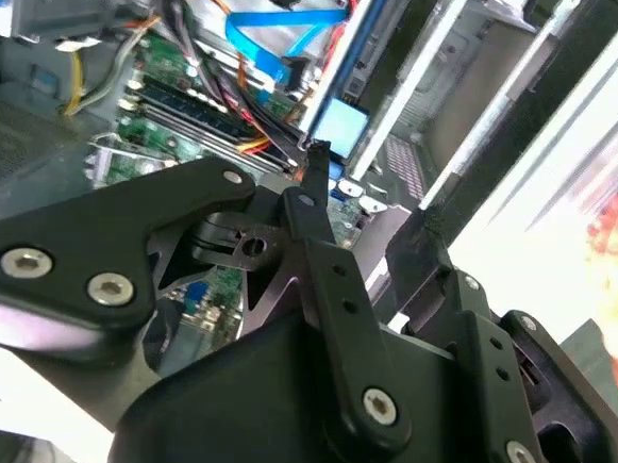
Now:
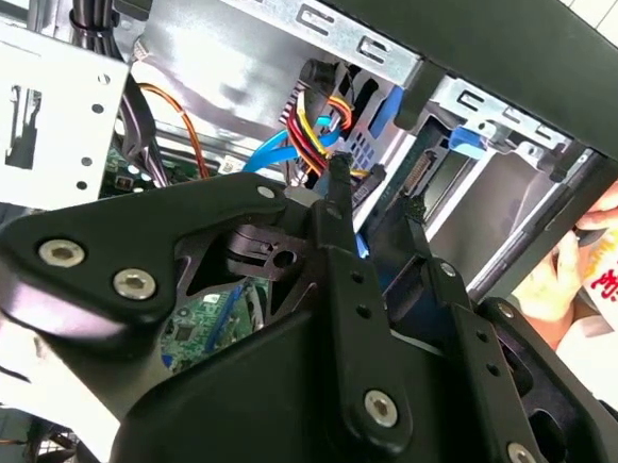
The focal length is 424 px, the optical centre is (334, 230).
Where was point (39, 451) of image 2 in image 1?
hidden
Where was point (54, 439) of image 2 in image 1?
hidden
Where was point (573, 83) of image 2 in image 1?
out of view
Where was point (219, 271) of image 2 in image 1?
on the gripper
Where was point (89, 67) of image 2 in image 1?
out of view
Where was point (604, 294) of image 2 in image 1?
out of view
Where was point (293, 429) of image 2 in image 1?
on the gripper
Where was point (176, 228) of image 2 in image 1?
on the gripper
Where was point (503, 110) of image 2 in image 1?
out of view
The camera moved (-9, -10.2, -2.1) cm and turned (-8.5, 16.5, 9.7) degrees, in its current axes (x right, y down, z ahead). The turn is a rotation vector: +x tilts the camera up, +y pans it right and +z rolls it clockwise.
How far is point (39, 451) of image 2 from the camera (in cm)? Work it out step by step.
Same point in image 1: hidden, so can't triangulate
Depth ≈ 33.0 cm
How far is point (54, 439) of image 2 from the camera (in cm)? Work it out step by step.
Same point in image 1: hidden, so can't triangulate
Depth ≈ 33.9 cm
